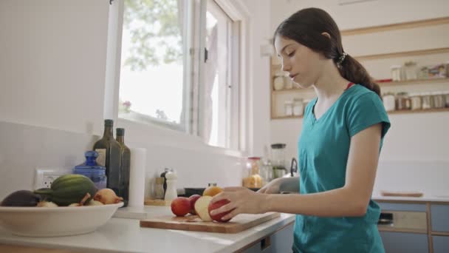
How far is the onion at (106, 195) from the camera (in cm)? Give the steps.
Edges: (97, 190), (121, 201)
Actual size: about 6.9 cm
Size in the image = sqrt((121 - 97)^2 + (201 - 190)^2) = 26 px
Focal length: about 370 px
Distance from the camera = focal length * actual size / size in the image = 370 * 6.9 / 26 = 98.2 cm
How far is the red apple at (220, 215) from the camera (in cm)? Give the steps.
Edges: (222, 199), (222, 222)
Actual size: about 6.0 cm
Size in the image = 222 - 199 = 23 px
Distance from the camera = focal length * actual size / size in the image = 370 * 6.0 / 23 = 96.5 cm
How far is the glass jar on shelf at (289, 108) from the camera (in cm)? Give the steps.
Edges: (288, 100), (288, 116)
Actual size: about 16.4 cm
Size in the image = 116 - 100 = 16 px
Distance from the camera = focal length * actual size / size in the image = 370 * 16.4 / 16 = 379.2 cm
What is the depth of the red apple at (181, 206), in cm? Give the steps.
Edges: (170, 206), (190, 206)
Actual size: about 6.3 cm
Size in the image = 190 - 170 = 20 px
Distance from the camera = focal length * actual size / size in the image = 370 * 6.3 / 20 = 116.5 cm
